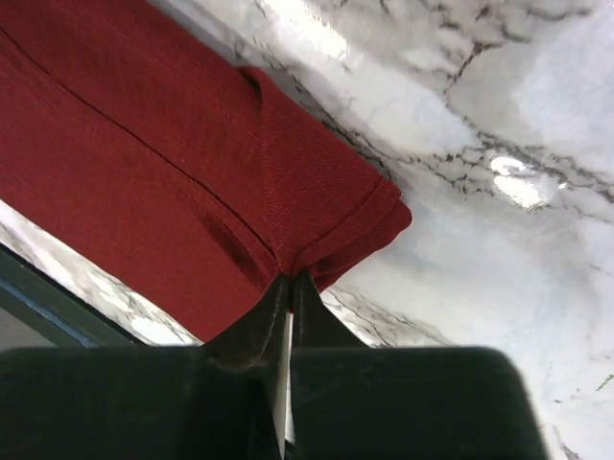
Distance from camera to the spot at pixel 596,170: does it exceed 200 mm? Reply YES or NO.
NO
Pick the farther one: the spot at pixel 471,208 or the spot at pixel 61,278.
the spot at pixel 61,278
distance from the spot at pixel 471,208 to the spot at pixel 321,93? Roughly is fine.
~67 mm
